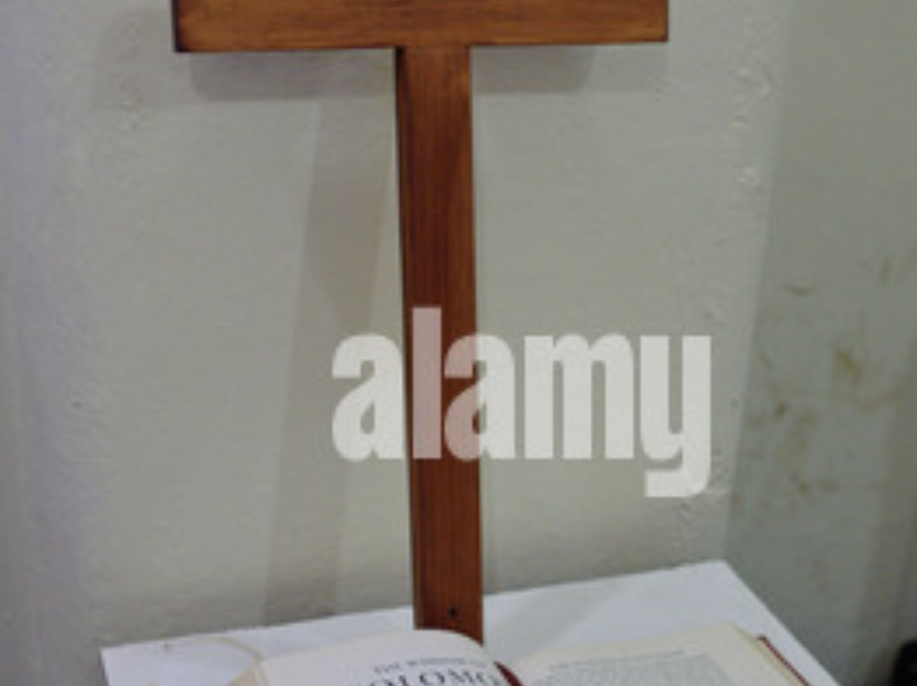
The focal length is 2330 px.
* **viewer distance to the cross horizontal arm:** 1.36 m
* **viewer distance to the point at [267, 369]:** 1.49 m
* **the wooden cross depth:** 1.38 m
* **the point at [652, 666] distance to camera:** 1.49 m
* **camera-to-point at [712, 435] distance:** 1.64 m
